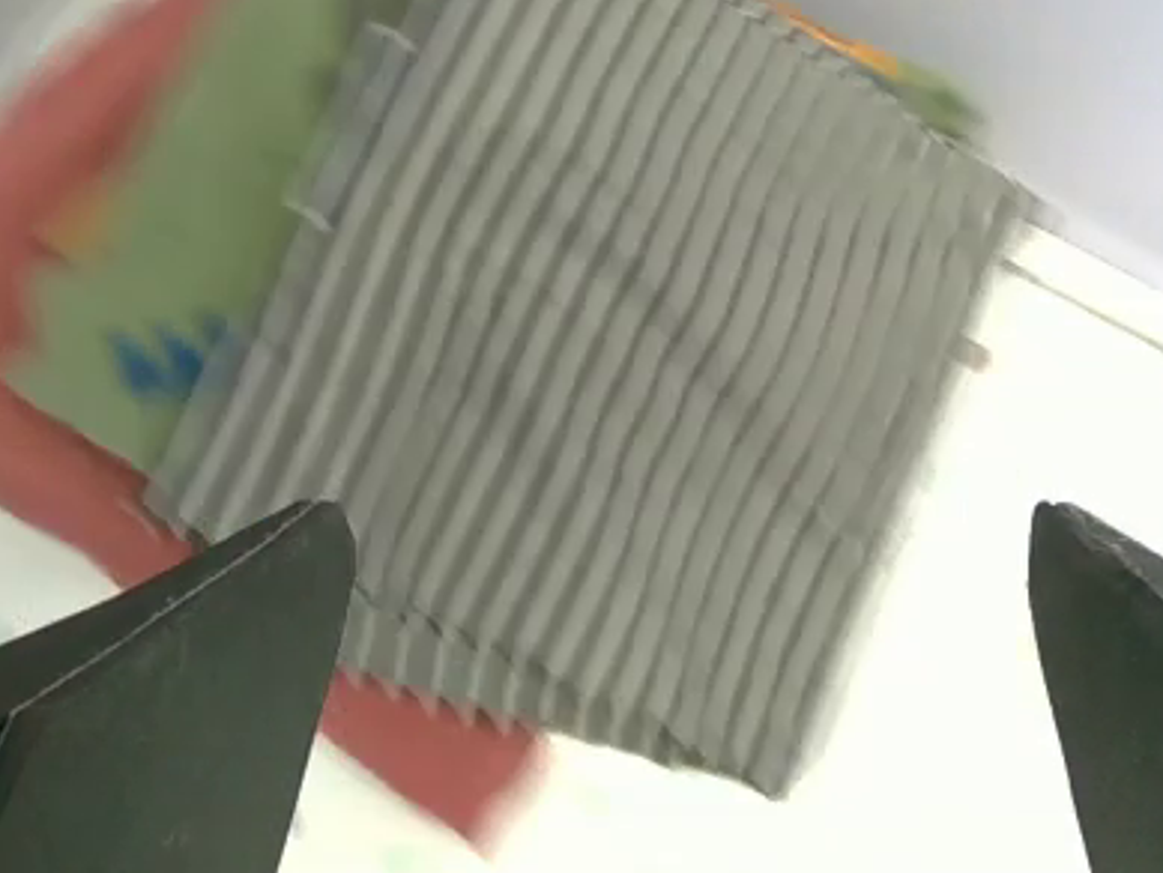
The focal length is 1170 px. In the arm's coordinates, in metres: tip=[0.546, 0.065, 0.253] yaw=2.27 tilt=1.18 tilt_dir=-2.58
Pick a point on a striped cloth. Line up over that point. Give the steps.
Striped cloth: pixel (632, 279)
Going straight down, the gripper lands at: (512, 622)
Offset right in the picture ~ 0.029 m
Offset up in the picture ~ 0.096 m
Picture right, in the arm's axes = (cos(yaw), sin(yaw)) = (cos(2.27), sin(2.27)) = (-0.644, 0.765)
Picture up, in the arm's axes = (-sin(yaw), cos(yaw)) = (-0.765, -0.644)
Move = offset right * picture right + offset up * picture up = 0.029 * (-0.644, 0.765) + 0.096 * (-0.765, -0.644) = (-0.092, -0.040) m
New position = tip + move = (0.546, 0.065) + (-0.092, -0.040) = (0.454, 0.025) m
Length of the move = sqrt((-0.092)**2 + (-0.040)**2) = 0.100 m
Lined up already (within 0.02 m)? 0.100 >= 0.02, so no
